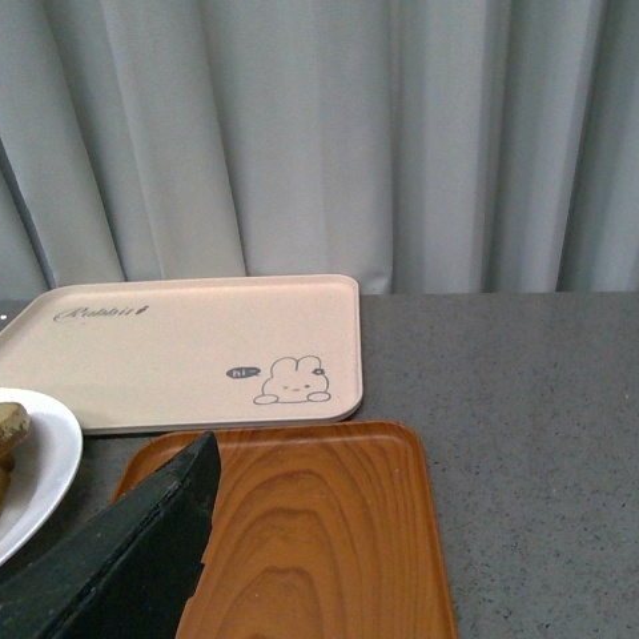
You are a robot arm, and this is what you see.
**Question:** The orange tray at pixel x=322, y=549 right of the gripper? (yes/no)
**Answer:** no

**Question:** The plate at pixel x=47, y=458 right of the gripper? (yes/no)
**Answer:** no

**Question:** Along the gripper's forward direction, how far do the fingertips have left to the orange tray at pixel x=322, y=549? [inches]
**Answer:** Approximately 5.8 in.

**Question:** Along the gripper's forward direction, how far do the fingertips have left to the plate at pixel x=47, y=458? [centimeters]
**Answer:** It's 21.5 cm.

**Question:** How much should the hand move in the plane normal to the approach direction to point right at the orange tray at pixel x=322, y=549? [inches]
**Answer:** Go 1.9 in left and 8.9 in down.

